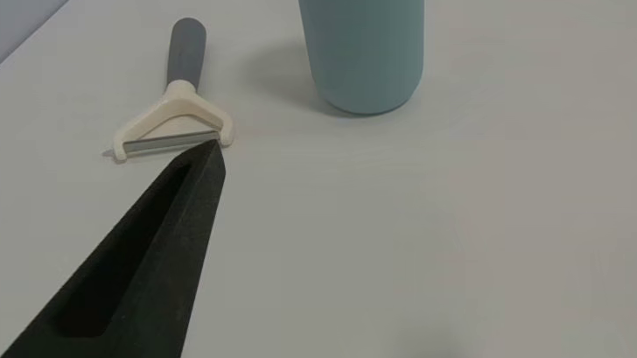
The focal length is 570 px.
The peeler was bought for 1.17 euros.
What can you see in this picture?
A peeler with a grey handle and a cream head lies on a pale surface near a blue-green, cup-like object, with a black gripper finger reaching in from the lower left.
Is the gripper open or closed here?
I can't tell for sure, because only one black finger is clearly in view.
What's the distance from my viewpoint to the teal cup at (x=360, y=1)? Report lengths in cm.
about 28.5 centimetres
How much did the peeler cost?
1.17 euros
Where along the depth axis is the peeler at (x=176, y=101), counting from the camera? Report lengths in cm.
about 35.4 centimetres
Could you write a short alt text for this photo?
A peeler and a blue-green cup-like object on a pale tabletop, seen past a black gripper finger.
